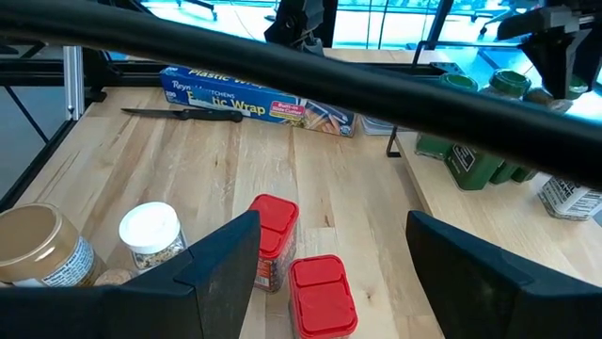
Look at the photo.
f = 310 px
Between the surface at column 166, row 111 and the surface at column 253, row 251, which is further from where the shot was taken?
the surface at column 166, row 111
Is the separation between the surface at column 258, row 284 and the camera under 10 cm?
no
how far away is the surface at column 443, row 206 from the camera in this shot
approximately 36.5 cm
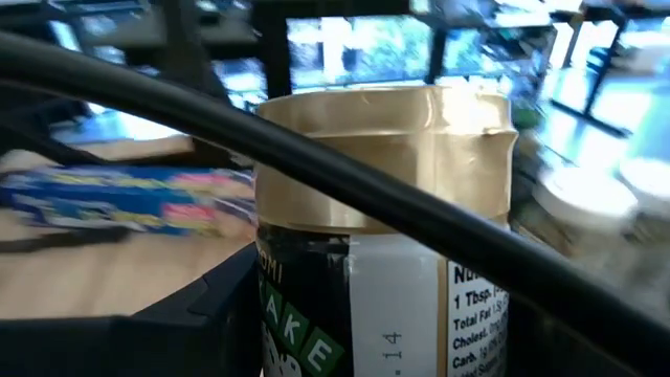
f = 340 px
Between the surface at column 132, row 292 and the surface at column 503, row 355, which is further from where the shot was taken?
the surface at column 132, row 292
Is the separation between the surface at column 352, row 327 and the camera under 4 cm?
no
how far away is the surface at column 37, row 301 from the camera in this shot
approximately 32.0 cm
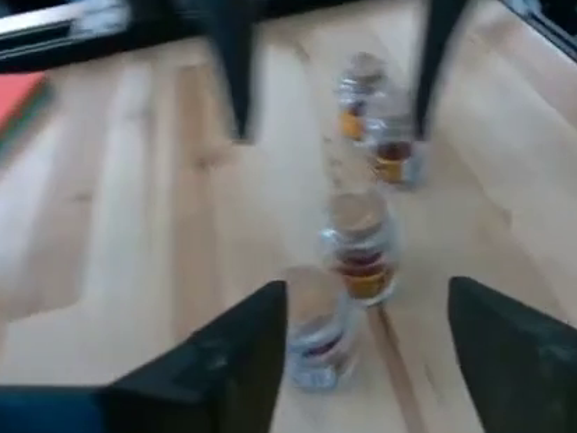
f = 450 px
Between the surface at column 194, row 171 and the surface at column 20, row 335, which is further from where the shot was taken?
the surface at column 194, row 171
Is the separation between the surface at column 264, row 21 and the camera under 100 cm?
yes
how far away is the surface at column 570, row 206 from the camera in this shot
approximately 27.0 cm
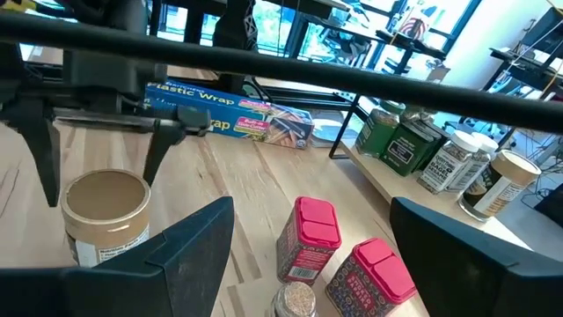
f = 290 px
Between the surface at column 500, row 26 and the surface at column 514, row 223, which is further from where the shot was taken?
the surface at column 500, row 26
Is the separation between the surface at column 218, row 246 and the camera under 7 cm?
no
how far away is the surface at column 217, row 81 from the camera in this shot
approximately 62.0 cm
